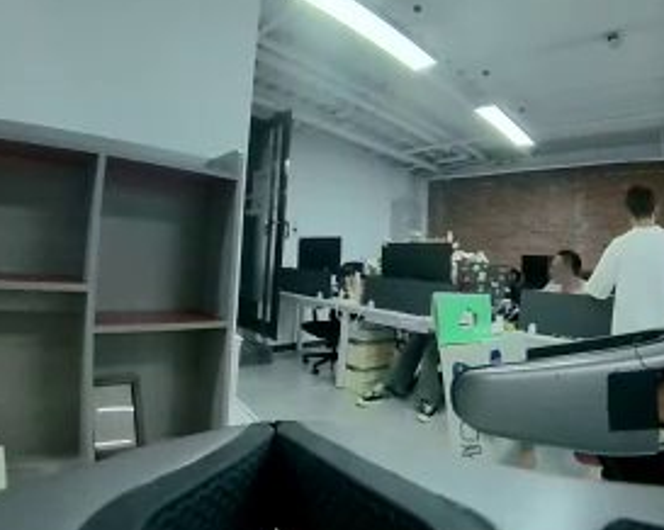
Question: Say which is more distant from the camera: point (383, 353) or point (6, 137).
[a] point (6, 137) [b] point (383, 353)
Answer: b

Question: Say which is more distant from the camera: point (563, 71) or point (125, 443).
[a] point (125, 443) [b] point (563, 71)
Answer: b

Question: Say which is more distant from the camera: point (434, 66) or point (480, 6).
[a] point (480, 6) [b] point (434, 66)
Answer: b

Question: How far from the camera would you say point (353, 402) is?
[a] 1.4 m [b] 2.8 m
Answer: b

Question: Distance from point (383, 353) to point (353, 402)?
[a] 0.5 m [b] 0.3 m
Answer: a

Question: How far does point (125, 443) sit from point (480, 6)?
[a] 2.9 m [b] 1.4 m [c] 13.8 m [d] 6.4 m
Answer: a

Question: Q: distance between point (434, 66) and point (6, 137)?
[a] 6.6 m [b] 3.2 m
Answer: b

